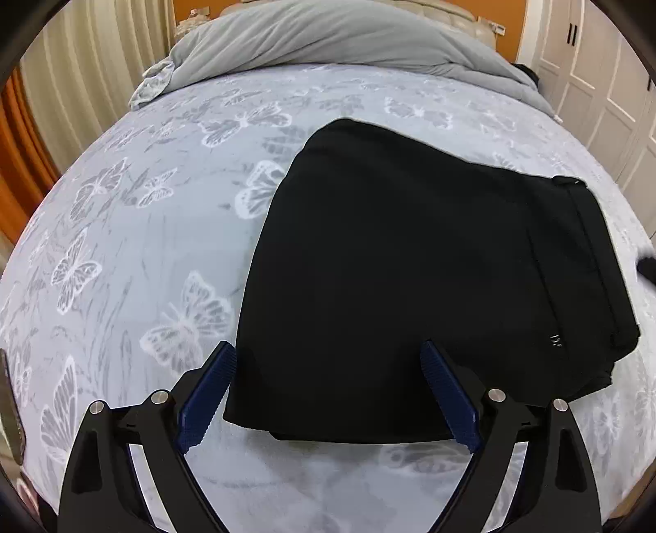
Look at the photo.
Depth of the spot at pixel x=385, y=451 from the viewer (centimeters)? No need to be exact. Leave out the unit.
11
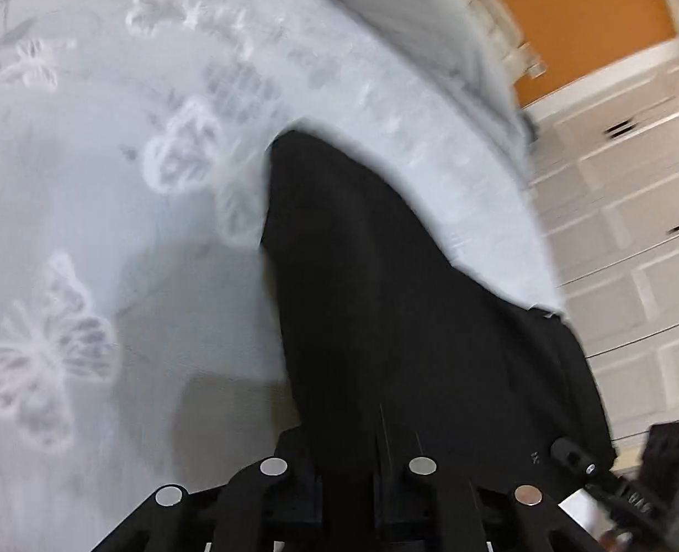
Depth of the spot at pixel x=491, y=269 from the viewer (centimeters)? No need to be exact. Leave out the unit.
45
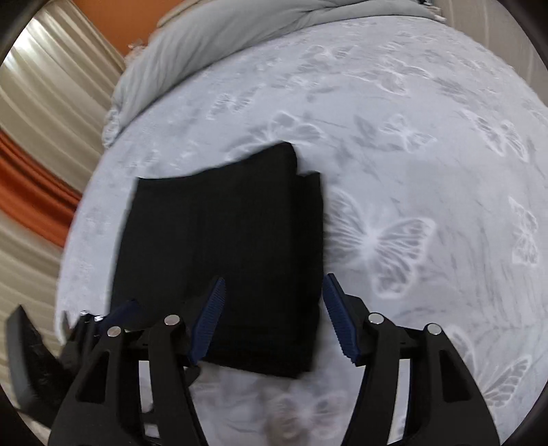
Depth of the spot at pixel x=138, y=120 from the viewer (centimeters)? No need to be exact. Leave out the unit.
71
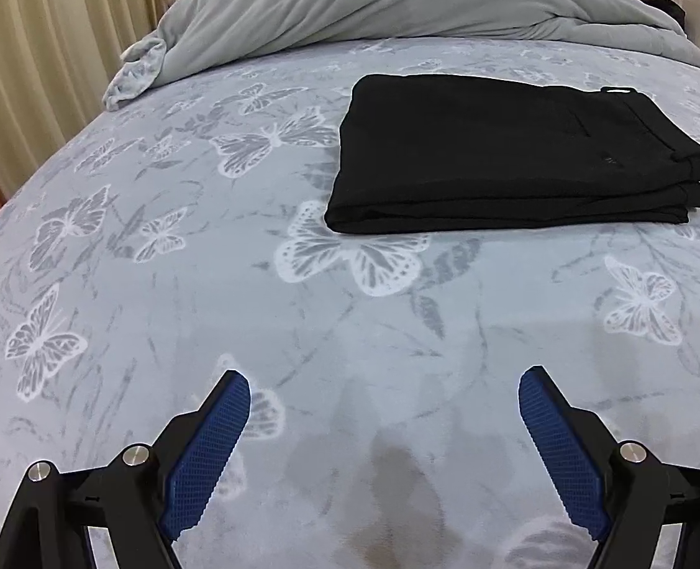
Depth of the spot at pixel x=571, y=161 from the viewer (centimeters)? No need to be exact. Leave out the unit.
25
